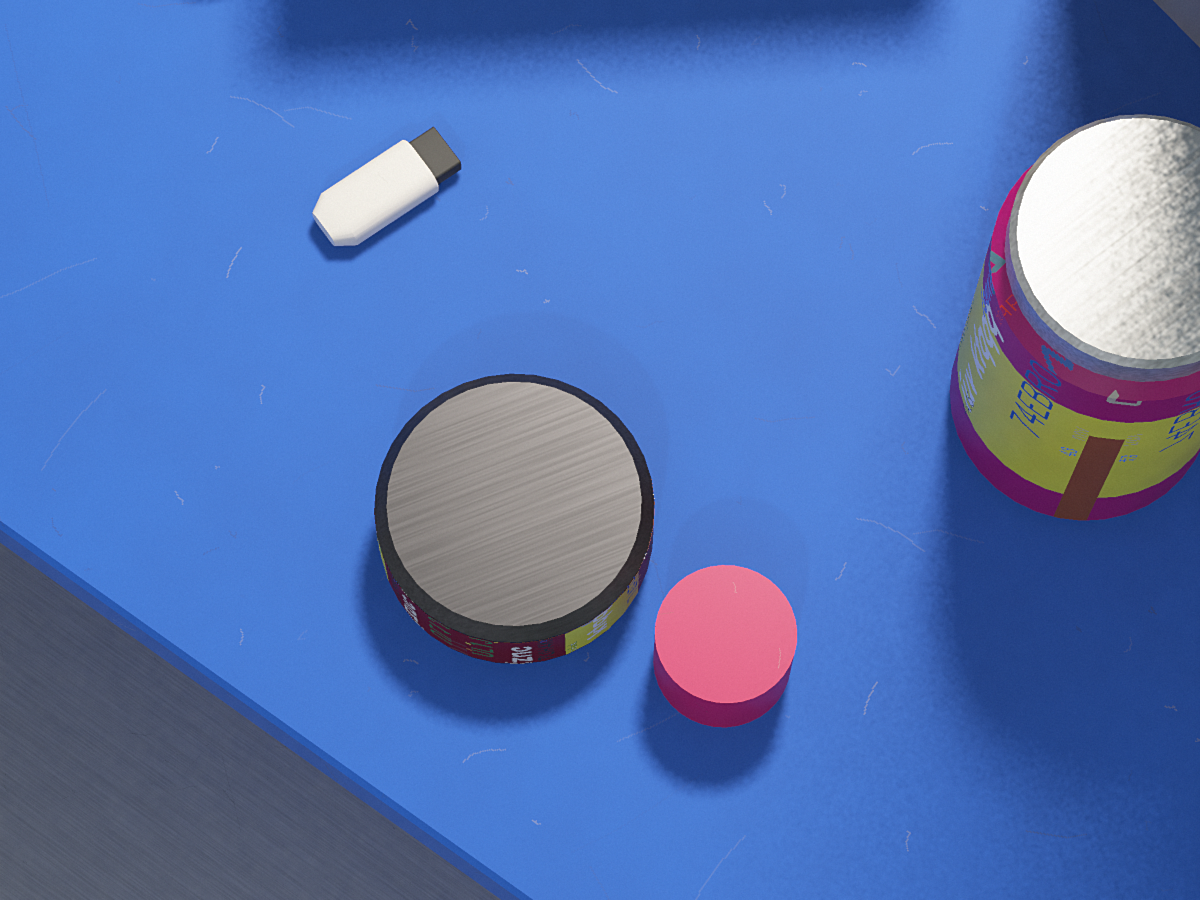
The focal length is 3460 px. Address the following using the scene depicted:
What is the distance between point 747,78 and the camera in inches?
44.22

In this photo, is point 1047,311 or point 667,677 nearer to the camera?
point 1047,311

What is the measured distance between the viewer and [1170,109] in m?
1.120

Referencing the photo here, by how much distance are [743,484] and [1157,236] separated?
182mm

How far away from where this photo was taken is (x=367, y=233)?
3.605ft

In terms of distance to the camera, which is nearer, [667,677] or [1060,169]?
[1060,169]

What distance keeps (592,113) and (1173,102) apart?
0.618ft

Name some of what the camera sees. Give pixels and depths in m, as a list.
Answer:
- plug (385, 188): 1.099 m
- can (515, 518): 1.042 m

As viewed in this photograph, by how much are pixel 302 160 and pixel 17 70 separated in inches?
3.88

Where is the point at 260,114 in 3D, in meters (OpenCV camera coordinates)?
(-0.110, -0.109, 1.119)

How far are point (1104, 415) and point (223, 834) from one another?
102.9 cm

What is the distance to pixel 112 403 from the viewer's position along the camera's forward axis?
1.090 m

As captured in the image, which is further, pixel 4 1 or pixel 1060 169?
pixel 4 1

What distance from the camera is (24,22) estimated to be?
1129 millimetres

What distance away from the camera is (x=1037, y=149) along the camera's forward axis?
1116 millimetres

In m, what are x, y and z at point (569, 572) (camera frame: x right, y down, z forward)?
(-0.009, 0.037, 1.037)

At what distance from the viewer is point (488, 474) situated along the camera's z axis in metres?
1.046

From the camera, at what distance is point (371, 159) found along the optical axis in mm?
1115
